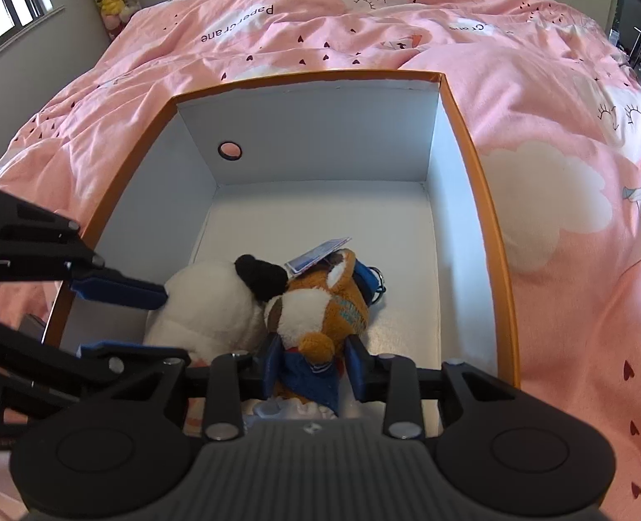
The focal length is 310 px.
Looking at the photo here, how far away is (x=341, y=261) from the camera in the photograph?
0.531 feet

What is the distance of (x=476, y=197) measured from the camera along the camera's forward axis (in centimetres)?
14.0

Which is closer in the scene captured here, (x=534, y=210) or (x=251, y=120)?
(x=534, y=210)

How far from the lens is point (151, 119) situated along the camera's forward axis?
33.9 cm

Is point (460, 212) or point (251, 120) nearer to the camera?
point (460, 212)

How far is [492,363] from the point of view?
4.30 inches

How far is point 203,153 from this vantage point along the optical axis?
269 mm

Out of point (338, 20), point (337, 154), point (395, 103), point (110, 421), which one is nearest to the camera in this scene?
point (110, 421)

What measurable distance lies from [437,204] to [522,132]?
110 mm

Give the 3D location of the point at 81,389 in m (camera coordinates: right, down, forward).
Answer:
(-0.088, 0.047, 0.082)

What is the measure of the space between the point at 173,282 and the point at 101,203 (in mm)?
71

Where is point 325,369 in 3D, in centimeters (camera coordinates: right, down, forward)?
(0.2, 4.7, 12.9)

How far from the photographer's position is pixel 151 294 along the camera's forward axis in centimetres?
15.5

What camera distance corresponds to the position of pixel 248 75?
14.13 inches

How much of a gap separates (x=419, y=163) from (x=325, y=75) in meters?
0.114

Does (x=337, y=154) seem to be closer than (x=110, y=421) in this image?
No

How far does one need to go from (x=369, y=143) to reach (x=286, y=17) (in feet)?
1.496

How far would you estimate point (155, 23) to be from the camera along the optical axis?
691mm

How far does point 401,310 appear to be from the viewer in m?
0.222

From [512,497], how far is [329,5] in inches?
31.40

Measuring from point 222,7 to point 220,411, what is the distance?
795 millimetres

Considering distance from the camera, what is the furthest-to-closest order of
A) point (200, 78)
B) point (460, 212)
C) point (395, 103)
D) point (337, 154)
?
point (200, 78) → point (337, 154) → point (395, 103) → point (460, 212)

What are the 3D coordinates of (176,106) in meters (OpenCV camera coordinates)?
(-0.120, -0.130, 0.220)
